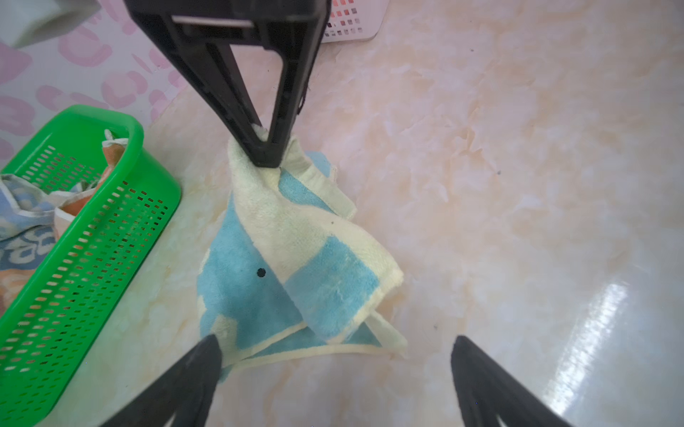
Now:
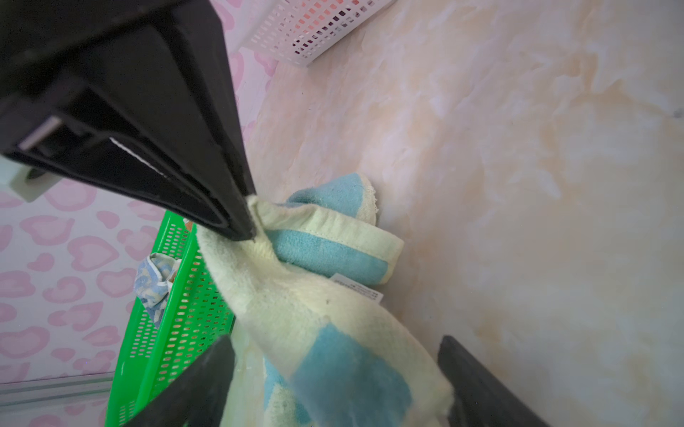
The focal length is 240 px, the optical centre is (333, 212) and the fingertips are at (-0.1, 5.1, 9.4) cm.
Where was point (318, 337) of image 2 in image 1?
[326, 242]
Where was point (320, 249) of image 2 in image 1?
[305, 197]
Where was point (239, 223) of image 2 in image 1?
[277, 151]
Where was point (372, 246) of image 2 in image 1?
[338, 206]
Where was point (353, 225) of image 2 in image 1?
[330, 186]
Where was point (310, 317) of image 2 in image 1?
[320, 230]
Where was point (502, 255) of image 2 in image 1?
[414, 229]
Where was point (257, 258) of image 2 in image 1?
[269, 185]
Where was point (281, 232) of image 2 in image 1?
[284, 173]
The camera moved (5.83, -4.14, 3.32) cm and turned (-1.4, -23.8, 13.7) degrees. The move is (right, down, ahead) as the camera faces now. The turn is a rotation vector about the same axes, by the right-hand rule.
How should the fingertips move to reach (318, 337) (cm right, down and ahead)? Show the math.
In image 1: (326, 242)
Lens distortion: small
Without the rotation = (326, 242) rotated by (1.4, 23.8, -13.7) degrees = (437, 226)
Disparity in x = 437 - 318 = 119 px
Pixels from centre = 437 - 333 = 104 px
Depth = (focal length * move right - pixels from centre * move ahead) / disparity = (240 * 5.83 - 104 * 3.32) / 119 = (1399.2 - 345.28) / 119 = 1053.92 / 119 = 8.9 cm
Right of the camera: about -0.6 cm
Down from the camera: about 4.3 cm
Offset = (right, down, depth) - fingertips = (-0.6, 4.3, 8.9) - (-0.1, 5.1, 9.4) = (-0.5, -0.8, -0.5) cm
Between the fingers? yes
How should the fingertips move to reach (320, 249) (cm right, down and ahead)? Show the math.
In image 1: (305, 197)
Lens distortion: small
Without the rotation = (305, 197) rotated by (1.4, 23.8, -13.7) degrees = (402, 185)
Disparity in x = 402 - 320 = 82 px
Pixels from centre = 402 - 333 = 69 px
Depth = (focal length * move right - pixels from centre * move ahead) / disparity = (240 * 5.83 - 69 * 3.32) / 82 = (1399.2 - 229.08) / 82 = 1170.12 / 82 = 14.3 cm
Right of the camera = (x - centre x) * depth / focal length = (320 - 333) * 14.3 / 240 = -0.8 cm
Down from the camera = (y - centre y) * depth / focal length = (249 - 212) * 14.3 / 240 = 2.2 cm
Offset = (right, down, depth) - fingertips = (-0.8, 2.2, 14.3) - (-0.1, 5.1, 9.4) = (-0.7, -2.9, 4.9) cm
Between the fingers? no
